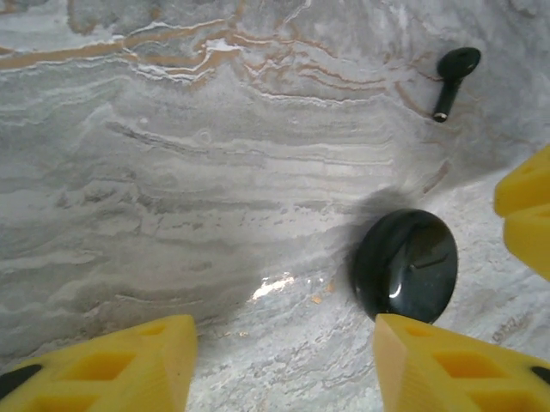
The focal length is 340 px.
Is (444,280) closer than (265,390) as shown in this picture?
No

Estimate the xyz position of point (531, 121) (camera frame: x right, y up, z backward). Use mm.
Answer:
(157, 53, -207)

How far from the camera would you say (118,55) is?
0.278 feet

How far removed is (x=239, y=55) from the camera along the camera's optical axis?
4.02 inches

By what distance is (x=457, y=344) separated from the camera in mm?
69

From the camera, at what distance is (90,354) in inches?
2.63

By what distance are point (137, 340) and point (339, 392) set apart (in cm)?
9.5

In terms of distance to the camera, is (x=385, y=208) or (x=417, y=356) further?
(x=385, y=208)

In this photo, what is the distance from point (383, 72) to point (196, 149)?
8.5cm

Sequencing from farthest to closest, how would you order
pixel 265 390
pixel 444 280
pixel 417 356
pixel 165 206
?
pixel 444 280 > pixel 265 390 > pixel 165 206 > pixel 417 356

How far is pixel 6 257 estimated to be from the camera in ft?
0.248

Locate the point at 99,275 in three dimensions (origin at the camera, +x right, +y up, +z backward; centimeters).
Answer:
(-4.6, -1.8, -8.6)

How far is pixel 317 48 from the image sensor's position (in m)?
0.117

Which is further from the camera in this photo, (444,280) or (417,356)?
(444,280)

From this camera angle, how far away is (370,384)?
0.145 meters

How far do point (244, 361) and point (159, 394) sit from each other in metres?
0.047

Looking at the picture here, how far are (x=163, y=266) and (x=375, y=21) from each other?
0.119 metres

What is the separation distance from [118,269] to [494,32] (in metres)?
0.211

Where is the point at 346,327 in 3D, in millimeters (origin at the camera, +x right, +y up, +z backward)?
(27, -48, -135)

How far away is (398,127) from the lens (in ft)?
0.466

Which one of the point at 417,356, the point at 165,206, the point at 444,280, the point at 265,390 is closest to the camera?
the point at 417,356

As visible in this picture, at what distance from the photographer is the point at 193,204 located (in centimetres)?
9.8
